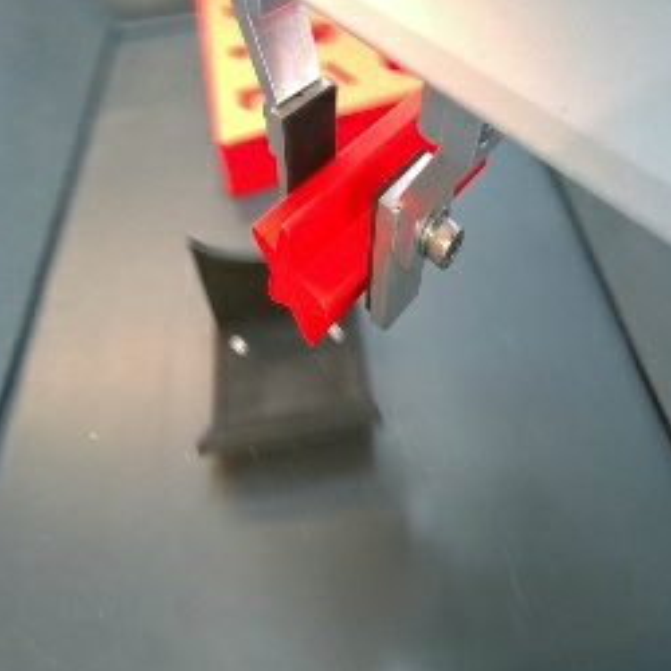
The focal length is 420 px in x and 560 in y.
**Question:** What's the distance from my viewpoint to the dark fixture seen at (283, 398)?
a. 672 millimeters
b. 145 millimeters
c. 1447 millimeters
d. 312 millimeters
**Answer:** d.

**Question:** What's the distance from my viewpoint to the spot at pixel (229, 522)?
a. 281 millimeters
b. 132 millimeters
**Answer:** a.

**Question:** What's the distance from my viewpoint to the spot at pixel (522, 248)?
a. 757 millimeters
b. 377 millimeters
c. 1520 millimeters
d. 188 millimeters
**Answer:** b.

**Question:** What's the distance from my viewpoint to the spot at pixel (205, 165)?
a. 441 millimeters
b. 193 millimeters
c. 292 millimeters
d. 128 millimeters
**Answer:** a.

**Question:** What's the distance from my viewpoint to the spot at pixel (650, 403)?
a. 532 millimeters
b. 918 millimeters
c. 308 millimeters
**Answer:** c.

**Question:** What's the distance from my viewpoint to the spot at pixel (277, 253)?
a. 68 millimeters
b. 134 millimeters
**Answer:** b.

